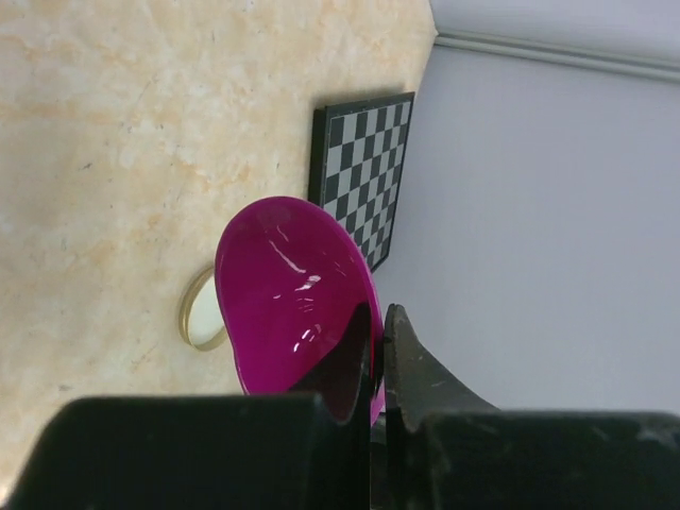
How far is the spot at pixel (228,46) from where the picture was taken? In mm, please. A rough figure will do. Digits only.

387

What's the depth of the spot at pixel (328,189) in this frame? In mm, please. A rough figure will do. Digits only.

585

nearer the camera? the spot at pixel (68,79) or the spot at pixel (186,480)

spot at pixel (186,480)

